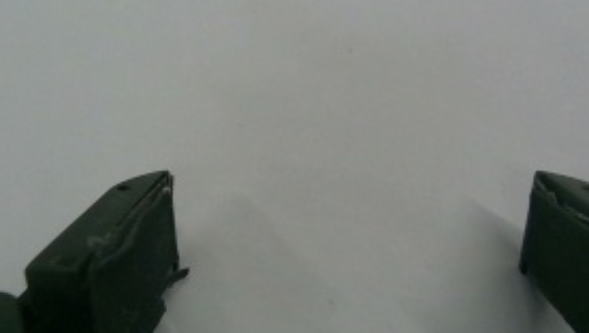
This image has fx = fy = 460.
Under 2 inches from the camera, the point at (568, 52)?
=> No
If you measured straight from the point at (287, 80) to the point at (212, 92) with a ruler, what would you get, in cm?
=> 2.1 centimetres
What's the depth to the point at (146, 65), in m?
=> 0.133 metres
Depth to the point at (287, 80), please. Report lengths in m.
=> 0.129 metres
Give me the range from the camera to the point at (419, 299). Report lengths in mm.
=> 98 millimetres
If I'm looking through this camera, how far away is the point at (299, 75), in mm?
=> 129 millimetres
